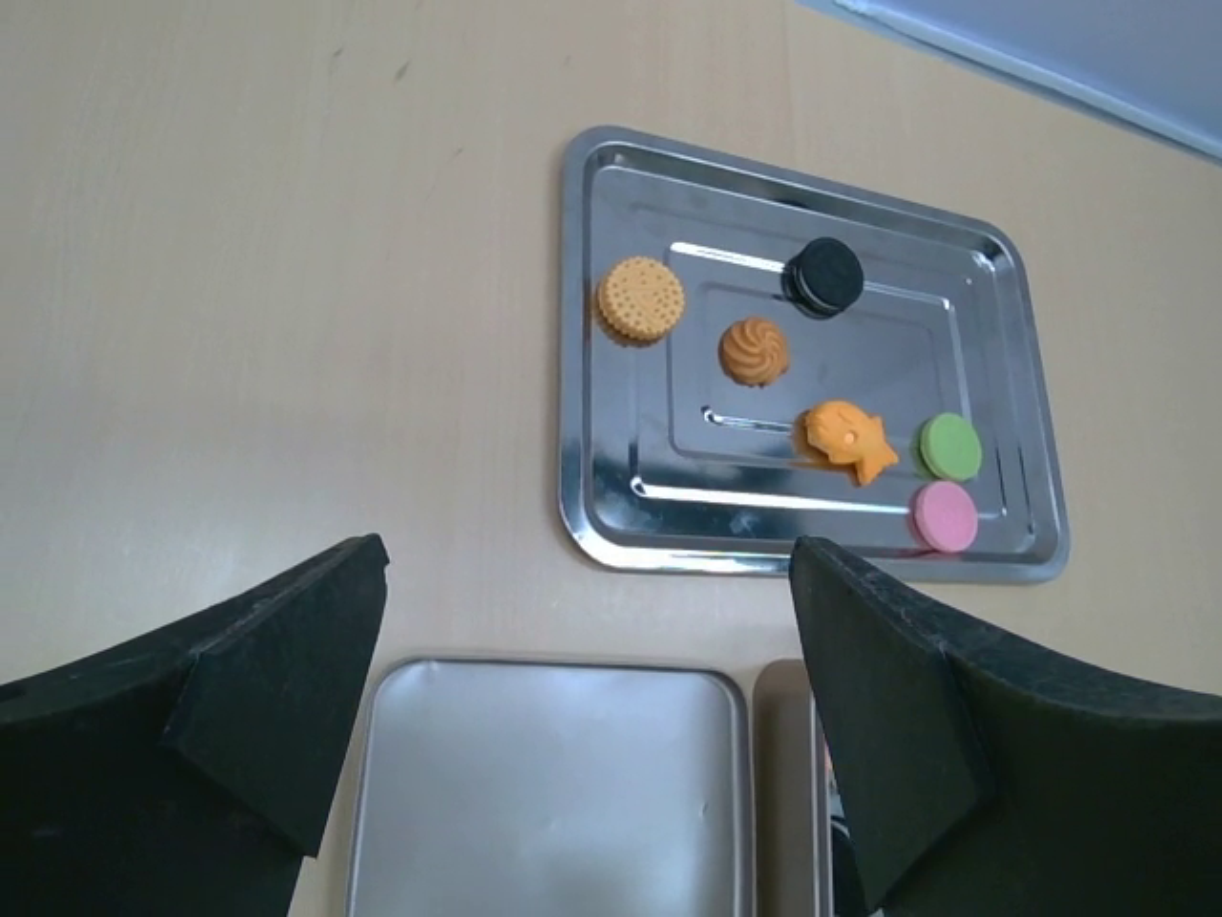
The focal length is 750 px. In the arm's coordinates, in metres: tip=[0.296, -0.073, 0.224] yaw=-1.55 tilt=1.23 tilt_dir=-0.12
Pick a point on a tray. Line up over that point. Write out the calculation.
Tray: pixel (690, 472)
Spot straight below the gripper: (441, 641)
Error right in the picture ≈ 0.128 m
Error up in the picture ≈ 0.092 m
Picture right, in the arm's axes = (cos(yaw), sin(yaw)) = (cos(-1.55), sin(-1.55)) = (0.021, -1.000)
Picture up, in the arm's axes = (-sin(yaw), cos(yaw)) = (1.000, 0.021)
Move = error right · picture right + error up · picture up = 0.128 · (0.021, -1.000) + 0.092 · (1.000, 0.021) = (0.095, -0.126) m
Goal = tip + move = (0.296, -0.073) + (0.095, -0.126) = (0.391, -0.199) m
Distance to move = √(0.095² + (-0.126)²) = 0.158 m
Lined up before moving (within 0.02 m)? 0.158 ≥ 0.02, so no
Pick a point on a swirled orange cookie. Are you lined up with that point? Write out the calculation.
Swirled orange cookie: pixel (753, 352)
Spot straight below the gripper: (441, 641)
Error right in the picture ≈ 0.162 m
Error up in the picture ≈ 0.163 m
Picture right, in the arm's axes = (cos(yaw), sin(yaw)) = (cos(-1.55), sin(-1.55)) = (0.021, -1.000)
Picture up, in the arm's axes = (-sin(yaw), cos(yaw)) = (1.000, 0.021)
Move = error right · picture right + error up · picture up = 0.162 · (0.021, -1.000) + 0.163 · (1.000, 0.021) = (0.166, -0.159) m
Goal = tip + move = (0.296, -0.073) + (0.166, -0.159) = (0.462, -0.232) m
Distance to move = √(0.166² + (-0.159)²) = 0.230 m
Lined up (within 0.02 m)? 0.230 ≥ 0.02, so no
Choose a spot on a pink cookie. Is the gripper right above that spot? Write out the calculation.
Pink cookie: pixel (948, 524)
Spot straight below the gripper: (441, 641)
Error right in the picture ≈ 0.299 m
Error up in the picture ≈ 0.075 m
Picture right, in the arm's axes = (cos(yaw), sin(yaw)) = (cos(-1.55), sin(-1.55)) = (0.021, -1.000)
Picture up, in the arm's axes = (-sin(yaw), cos(yaw)) = (1.000, 0.021)
Move = error right · picture right + error up · picture up = 0.299 · (0.021, -1.000) + 0.075 · (1.000, 0.021) = (0.081, -0.297) m
Goal = tip + move = (0.296, -0.073) + (0.081, -0.297) = (0.377, -0.370) m
Distance to move = √(0.081² + (-0.297)²) = 0.308 m
Lined up (within 0.02 m)? 0.308 ≥ 0.02, so no
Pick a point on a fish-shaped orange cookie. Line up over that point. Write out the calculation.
Fish-shaped orange cookie: pixel (842, 430)
Spot straight below the gripper: (441, 641)
Error right in the picture ≈ 0.220 m
Error up in the picture ≈ 0.122 m
Picture right, in the arm's axes = (cos(yaw), sin(yaw)) = (cos(-1.55), sin(-1.55)) = (0.021, -1.000)
Picture up, in the arm's axes = (-sin(yaw), cos(yaw)) = (1.000, 0.021)
Move = error right · picture right + error up · picture up = 0.220 · (0.021, -1.000) + 0.122 · (1.000, 0.021) = (0.127, -0.217) m
Goal = tip + move = (0.296, -0.073) + (0.127, -0.217) = (0.423, -0.290) m
Distance to move = √(0.127² + (-0.217)²) = 0.251 m
Lined up before moving (within 0.02 m)? 0.251 ≥ 0.02, so no
